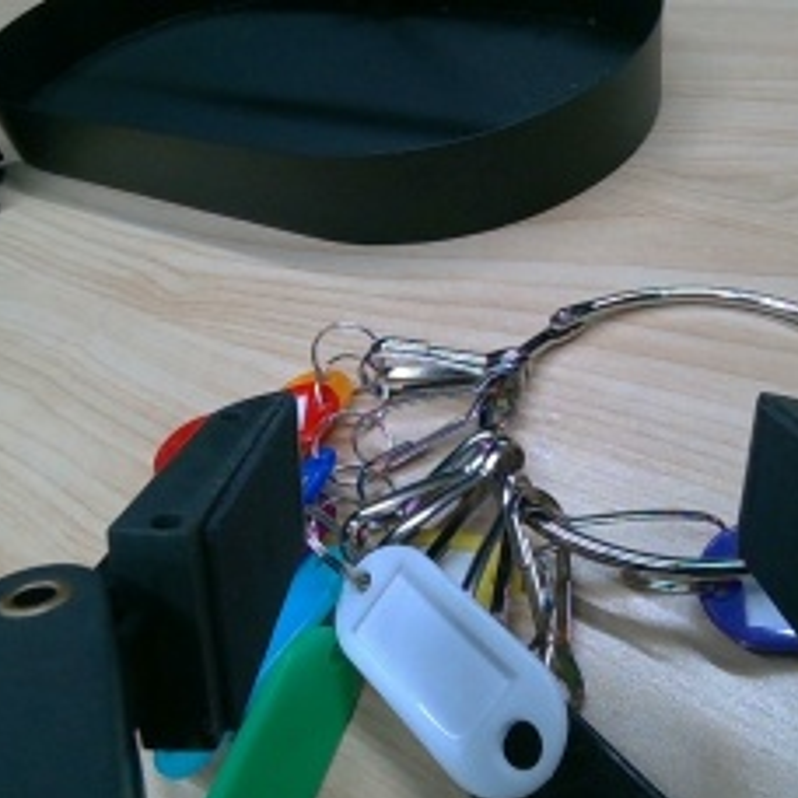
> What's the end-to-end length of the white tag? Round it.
0.04 metres
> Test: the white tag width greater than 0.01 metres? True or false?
true
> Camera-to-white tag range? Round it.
0.12 metres
